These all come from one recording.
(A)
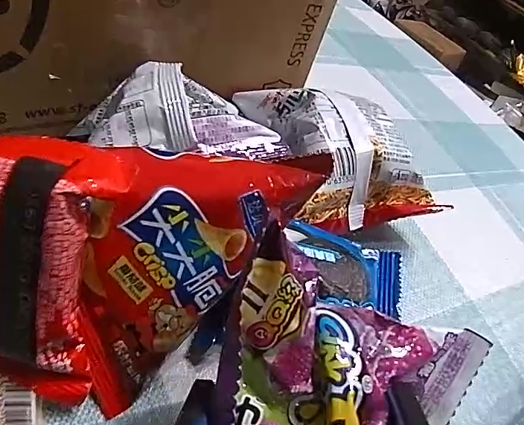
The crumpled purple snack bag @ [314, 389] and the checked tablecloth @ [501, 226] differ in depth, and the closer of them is the crumpled purple snack bag.
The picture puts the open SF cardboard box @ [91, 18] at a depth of 191mm.
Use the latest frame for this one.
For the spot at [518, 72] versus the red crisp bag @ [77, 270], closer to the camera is the red crisp bag @ [77, 270].
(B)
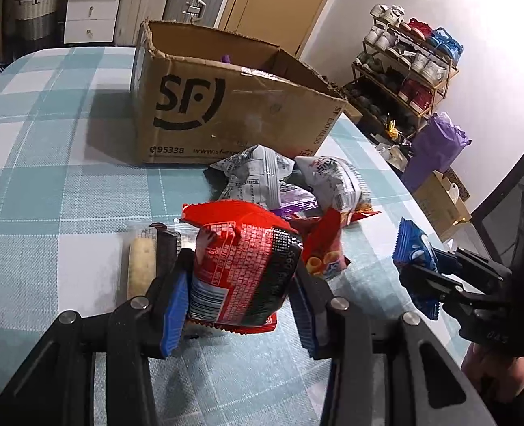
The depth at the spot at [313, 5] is 1961mm.
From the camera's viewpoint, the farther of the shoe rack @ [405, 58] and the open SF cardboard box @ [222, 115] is the shoe rack.
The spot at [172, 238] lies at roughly 185mm from the camera.
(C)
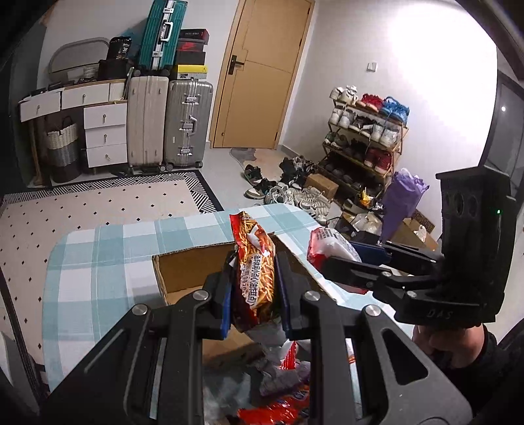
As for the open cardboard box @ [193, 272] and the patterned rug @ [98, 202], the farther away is the patterned rug.
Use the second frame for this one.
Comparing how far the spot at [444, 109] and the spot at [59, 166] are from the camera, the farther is the spot at [444, 109].
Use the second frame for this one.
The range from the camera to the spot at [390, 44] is 1390mm.
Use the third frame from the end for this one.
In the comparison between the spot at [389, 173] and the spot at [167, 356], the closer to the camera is the spot at [167, 356].
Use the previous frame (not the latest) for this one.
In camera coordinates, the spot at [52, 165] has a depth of 187mm.
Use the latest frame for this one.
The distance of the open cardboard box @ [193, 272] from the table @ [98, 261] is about 241mm.
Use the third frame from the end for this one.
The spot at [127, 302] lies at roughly 136mm from the camera.
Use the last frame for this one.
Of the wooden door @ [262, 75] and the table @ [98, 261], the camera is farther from the wooden door.
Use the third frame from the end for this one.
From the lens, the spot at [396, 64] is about 462mm away.
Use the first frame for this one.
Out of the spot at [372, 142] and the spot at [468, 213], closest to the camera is the spot at [372, 142].
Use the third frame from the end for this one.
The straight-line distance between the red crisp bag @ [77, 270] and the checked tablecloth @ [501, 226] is 285mm.
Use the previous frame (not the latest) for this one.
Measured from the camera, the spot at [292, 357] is 186mm away.
